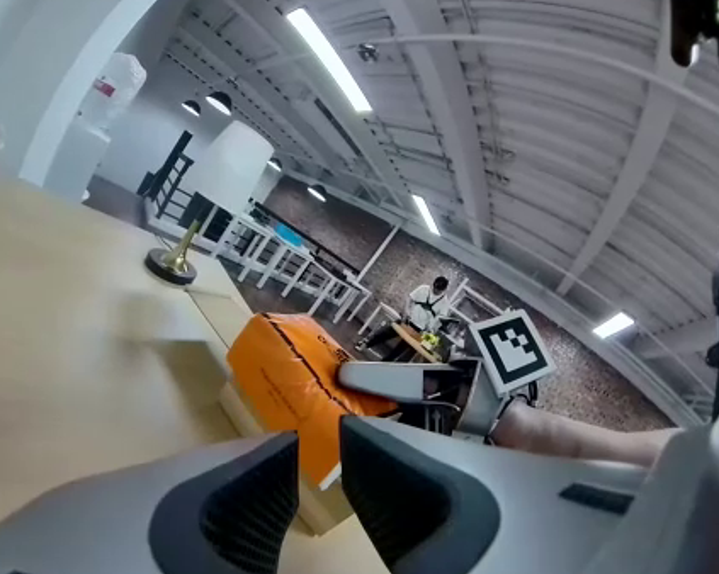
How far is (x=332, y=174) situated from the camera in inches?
191.72

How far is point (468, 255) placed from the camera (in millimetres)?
4654

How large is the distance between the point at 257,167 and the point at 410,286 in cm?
440.9

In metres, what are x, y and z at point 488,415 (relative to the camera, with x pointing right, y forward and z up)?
(0.107, 0.188, -0.102)

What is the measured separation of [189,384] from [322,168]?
17.236ft

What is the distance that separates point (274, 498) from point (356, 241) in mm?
4915

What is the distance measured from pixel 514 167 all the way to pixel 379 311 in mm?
3110

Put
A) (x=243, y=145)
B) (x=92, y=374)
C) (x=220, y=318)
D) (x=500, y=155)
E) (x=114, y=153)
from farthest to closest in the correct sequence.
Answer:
(x=114, y=153)
(x=500, y=155)
(x=243, y=145)
(x=220, y=318)
(x=92, y=374)

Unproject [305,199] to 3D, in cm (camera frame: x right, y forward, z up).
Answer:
(-106.9, 498.7, 179.0)

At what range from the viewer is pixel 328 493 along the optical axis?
0.231m

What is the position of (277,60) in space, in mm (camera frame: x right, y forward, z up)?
(-1025, 2832, 3236)

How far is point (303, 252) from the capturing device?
3502mm

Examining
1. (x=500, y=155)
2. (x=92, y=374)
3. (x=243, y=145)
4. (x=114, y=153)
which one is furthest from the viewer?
(x=114, y=153)

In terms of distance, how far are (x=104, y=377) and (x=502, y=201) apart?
4145mm

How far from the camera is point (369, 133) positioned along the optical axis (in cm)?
382.8

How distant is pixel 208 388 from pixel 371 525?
0.333 meters

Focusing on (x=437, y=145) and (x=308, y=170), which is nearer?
(x=437, y=145)

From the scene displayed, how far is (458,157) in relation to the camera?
8.547 ft

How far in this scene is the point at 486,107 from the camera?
210.3 cm

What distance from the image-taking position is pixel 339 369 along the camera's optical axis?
22.8 cm

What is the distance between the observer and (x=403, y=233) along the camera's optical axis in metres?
4.946

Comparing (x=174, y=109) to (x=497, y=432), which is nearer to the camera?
(x=497, y=432)

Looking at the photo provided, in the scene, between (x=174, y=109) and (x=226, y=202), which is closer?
(x=226, y=202)
